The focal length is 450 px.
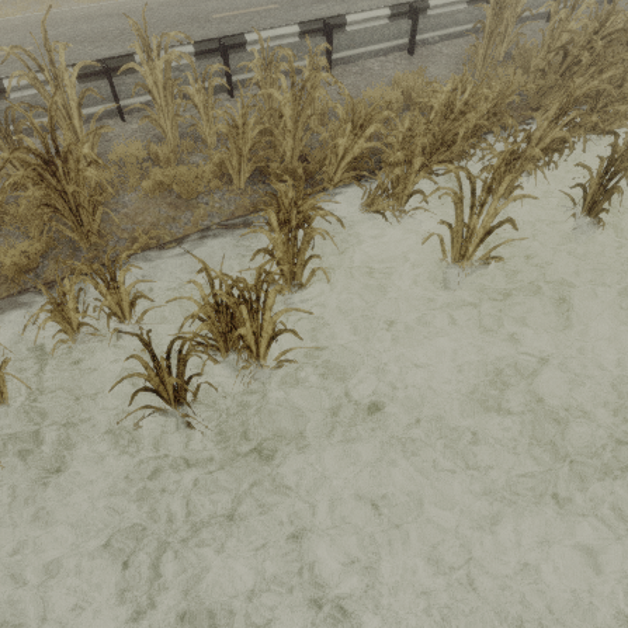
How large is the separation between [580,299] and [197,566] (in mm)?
5112

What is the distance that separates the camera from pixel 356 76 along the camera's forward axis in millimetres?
8453

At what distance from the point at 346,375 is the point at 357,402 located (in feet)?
1.10

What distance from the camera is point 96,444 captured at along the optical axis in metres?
4.28

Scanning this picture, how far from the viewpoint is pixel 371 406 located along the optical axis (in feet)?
15.2

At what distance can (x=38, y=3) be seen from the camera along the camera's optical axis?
1267cm

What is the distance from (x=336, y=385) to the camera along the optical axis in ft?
15.7

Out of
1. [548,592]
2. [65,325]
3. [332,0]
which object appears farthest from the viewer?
[332,0]

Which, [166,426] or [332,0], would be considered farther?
[332,0]

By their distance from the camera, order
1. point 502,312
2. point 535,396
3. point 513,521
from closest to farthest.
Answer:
point 513,521 → point 535,396 → point 502,312

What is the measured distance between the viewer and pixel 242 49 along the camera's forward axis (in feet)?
25.0

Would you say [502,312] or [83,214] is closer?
[83,214]

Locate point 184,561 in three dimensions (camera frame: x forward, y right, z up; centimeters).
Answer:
(368, -103, -194)

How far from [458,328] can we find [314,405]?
2.00 metres

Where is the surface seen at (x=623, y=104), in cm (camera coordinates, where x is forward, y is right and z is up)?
(681, 471, 322)

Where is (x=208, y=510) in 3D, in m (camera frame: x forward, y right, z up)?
(3.93, -0.90, -1.66)

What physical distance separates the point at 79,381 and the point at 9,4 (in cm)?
1448

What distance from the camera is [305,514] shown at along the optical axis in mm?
3938

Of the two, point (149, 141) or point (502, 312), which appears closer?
point (502, 312)

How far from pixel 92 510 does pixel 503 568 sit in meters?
3.39

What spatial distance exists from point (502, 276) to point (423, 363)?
1856mm

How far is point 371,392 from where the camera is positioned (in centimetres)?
475

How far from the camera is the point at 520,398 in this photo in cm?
475
